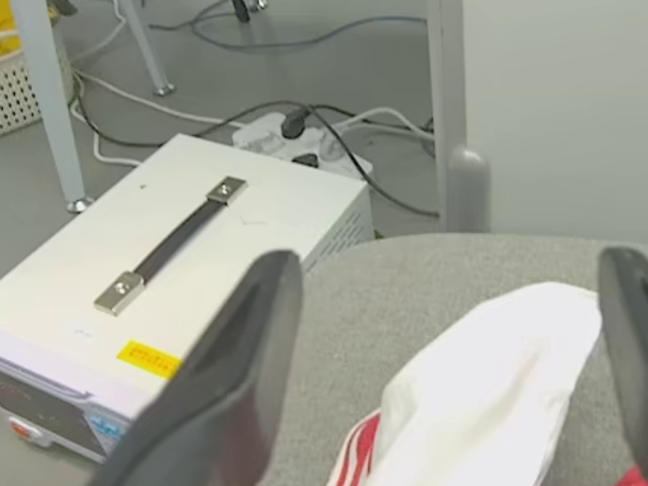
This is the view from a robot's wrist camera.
1. How far are pixel (132, 103) and the white sleeve at (465, 448) from each other? Don't use digits.
One hundred nineteen centimetres
2. How far does the white sleeve at (465, 448) lie from the point of view of this shot? Don't use digits.
Twenty-three centimetres
3. Please tell me the depth of pixel (132, 103) as seen from the camera. Don't use digits.
One hundred thirty-one centimetres
4. how much behind pixel (421, 126) is pixel (395, 6)
Don't use digits.
Thirty-four centimetres
5. What depth does the camera see pixel (174, 82) at? Don't use digits.
One hundred thirty-five centimetres
6. Ranking pixel (376, 465) and pixel (29, 250) by distance from the camera, which comes out farther?
Pixel (29, 250)
